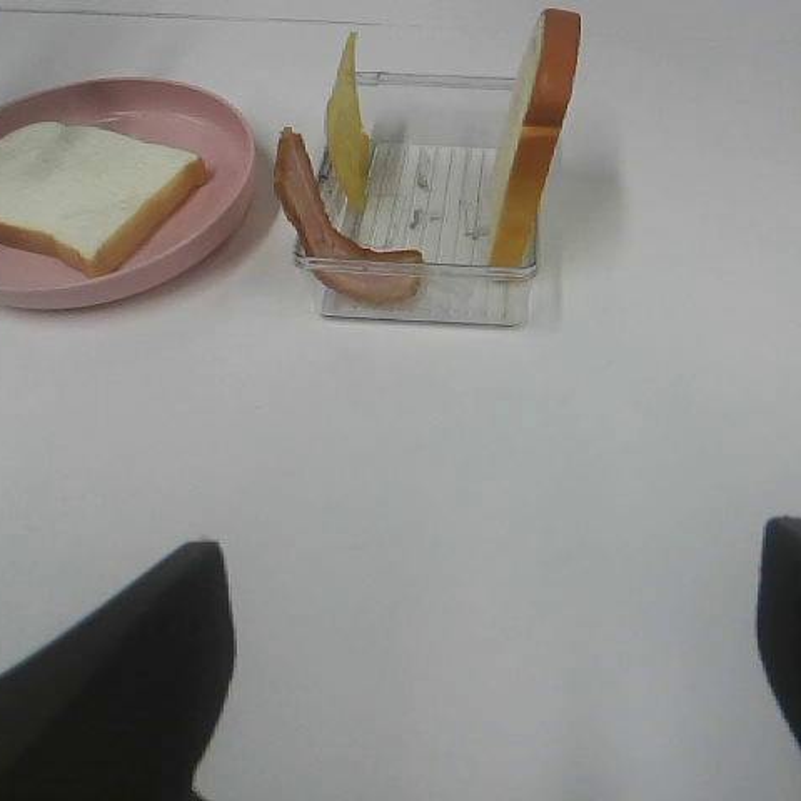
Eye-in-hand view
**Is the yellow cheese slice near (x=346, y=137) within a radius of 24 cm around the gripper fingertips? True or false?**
false

